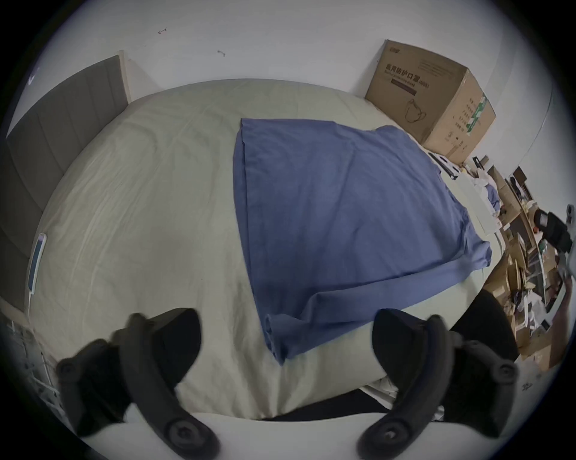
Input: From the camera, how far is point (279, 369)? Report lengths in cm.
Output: 13.0 cm
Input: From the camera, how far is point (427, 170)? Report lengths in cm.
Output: 41.1 cm
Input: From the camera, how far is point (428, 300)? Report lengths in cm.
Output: 19.2 cm
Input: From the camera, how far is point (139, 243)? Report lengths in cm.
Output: 16.5 cm
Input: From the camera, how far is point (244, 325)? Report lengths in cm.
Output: 14.8 cm
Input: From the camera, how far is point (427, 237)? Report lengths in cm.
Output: 25.3 cm
